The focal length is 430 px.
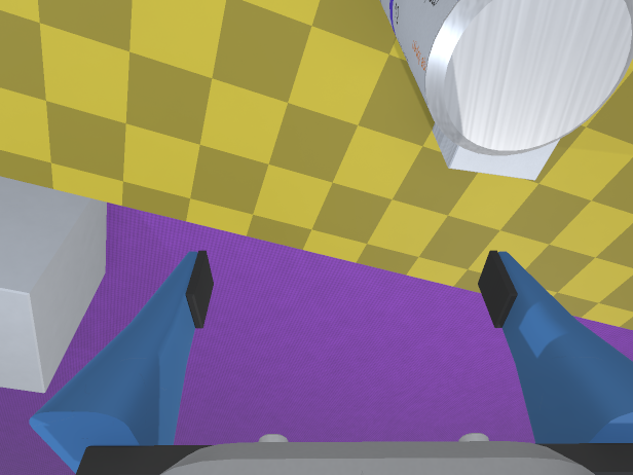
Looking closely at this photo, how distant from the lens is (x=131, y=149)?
0.274 m

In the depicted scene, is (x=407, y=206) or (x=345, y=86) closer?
(x=345, y=86)

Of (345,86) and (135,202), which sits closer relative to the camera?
(345,86)

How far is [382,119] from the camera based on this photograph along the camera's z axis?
26.0cm

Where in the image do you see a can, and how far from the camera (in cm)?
(514, 59), 10.5 cm

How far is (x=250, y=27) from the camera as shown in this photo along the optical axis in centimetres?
22.5

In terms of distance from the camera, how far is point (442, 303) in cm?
181.1

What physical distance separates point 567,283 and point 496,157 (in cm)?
19.6

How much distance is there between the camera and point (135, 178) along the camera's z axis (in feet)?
0.947

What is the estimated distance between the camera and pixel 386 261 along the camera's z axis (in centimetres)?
34.3

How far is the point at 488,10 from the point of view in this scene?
0.098 meters

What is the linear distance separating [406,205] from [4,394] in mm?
2792

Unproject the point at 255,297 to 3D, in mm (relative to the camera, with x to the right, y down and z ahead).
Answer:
(-255, 251, 1779)

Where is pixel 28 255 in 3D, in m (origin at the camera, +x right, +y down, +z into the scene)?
(-0.715, 0.045, 1.062)

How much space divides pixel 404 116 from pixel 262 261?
1412 millimetres

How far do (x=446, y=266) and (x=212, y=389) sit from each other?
2190 mm

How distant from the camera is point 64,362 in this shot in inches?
82.72

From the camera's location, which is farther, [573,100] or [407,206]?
[407,206]
